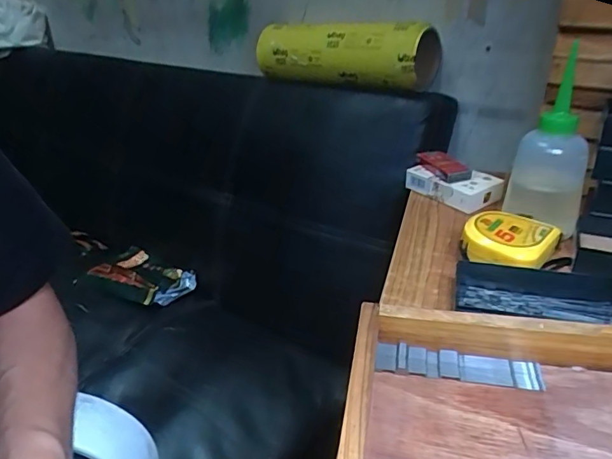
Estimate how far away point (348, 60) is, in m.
0.765
